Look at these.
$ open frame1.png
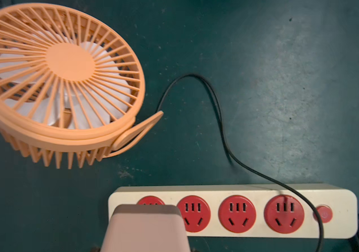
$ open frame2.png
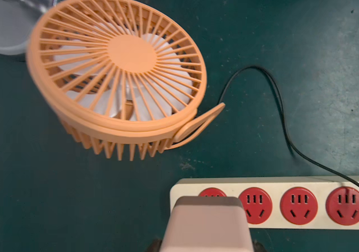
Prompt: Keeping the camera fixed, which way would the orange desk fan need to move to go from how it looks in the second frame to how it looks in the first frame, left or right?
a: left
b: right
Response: a

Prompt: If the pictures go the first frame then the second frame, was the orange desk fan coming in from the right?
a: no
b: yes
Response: a

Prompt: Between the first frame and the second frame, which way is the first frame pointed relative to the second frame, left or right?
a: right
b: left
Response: a

